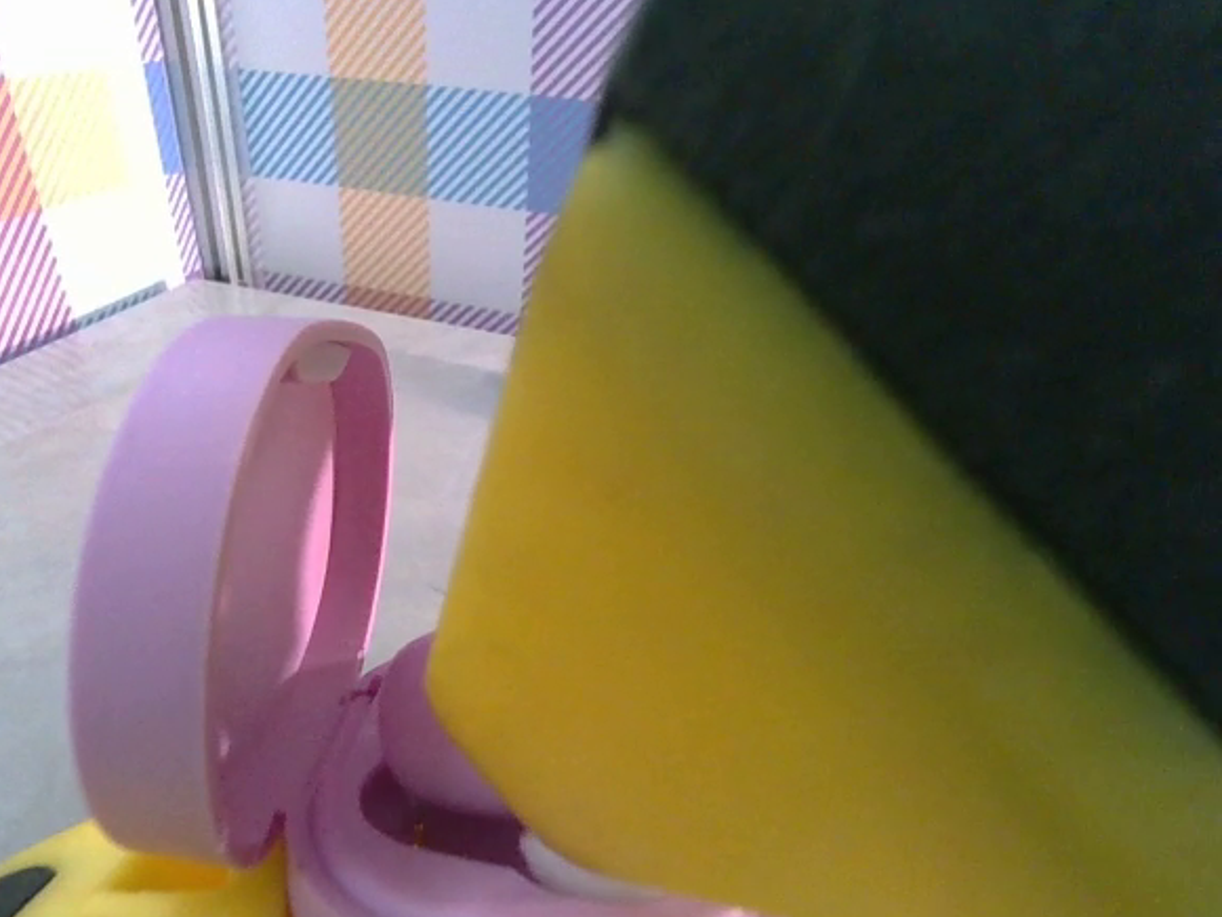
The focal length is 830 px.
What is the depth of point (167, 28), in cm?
66.8
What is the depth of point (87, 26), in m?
0.607
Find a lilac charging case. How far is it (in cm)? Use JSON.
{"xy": [209, 547], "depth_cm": 4.4}
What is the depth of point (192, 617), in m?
0.044
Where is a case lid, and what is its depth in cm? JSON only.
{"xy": [177, 644], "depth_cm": 4.4}
